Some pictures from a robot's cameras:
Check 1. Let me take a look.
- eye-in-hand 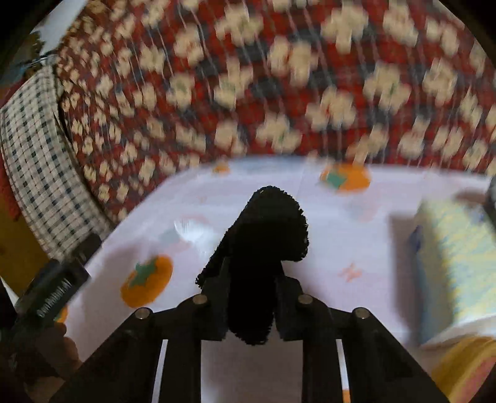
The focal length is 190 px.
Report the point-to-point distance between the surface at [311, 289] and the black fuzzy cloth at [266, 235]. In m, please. 0.081 m
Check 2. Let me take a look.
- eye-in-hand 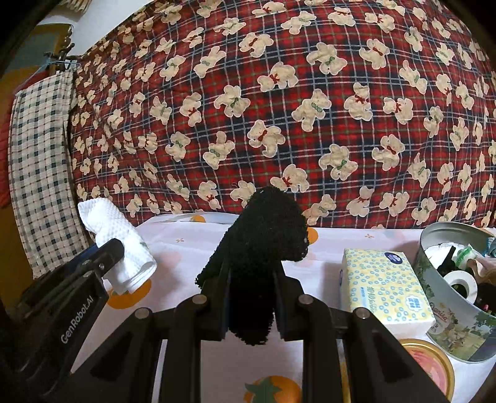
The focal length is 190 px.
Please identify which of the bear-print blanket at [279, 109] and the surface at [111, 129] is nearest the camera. the bear-print blanket at [279, 109]
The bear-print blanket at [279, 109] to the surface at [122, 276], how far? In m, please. 0.348 m
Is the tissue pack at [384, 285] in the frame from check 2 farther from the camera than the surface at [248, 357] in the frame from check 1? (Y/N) Y
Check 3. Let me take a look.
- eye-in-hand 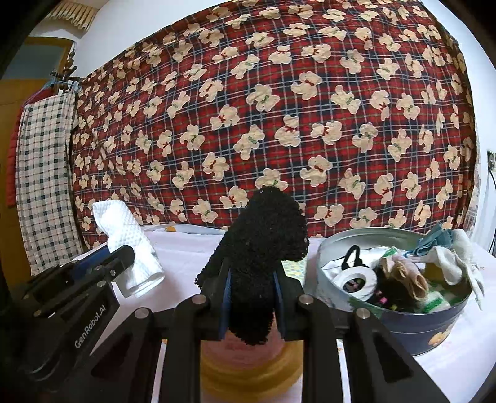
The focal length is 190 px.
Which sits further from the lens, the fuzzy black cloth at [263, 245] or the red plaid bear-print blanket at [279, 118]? the red plaid bear-print blanket
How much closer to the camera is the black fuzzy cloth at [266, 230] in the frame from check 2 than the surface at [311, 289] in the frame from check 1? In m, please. 0.039 m
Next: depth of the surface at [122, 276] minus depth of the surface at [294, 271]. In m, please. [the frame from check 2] -0.148 m
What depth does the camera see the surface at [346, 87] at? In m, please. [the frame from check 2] 0.258 m
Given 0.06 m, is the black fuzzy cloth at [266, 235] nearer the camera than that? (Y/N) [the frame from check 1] N
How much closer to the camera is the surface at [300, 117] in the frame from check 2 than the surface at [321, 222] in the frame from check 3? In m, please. 0.154 m
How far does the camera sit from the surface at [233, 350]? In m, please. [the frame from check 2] 0.155 m
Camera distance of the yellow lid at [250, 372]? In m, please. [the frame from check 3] 0.106 m
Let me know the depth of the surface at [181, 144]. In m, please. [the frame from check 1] 0.401 m
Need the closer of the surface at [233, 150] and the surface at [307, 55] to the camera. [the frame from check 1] the surface at [307, 55]
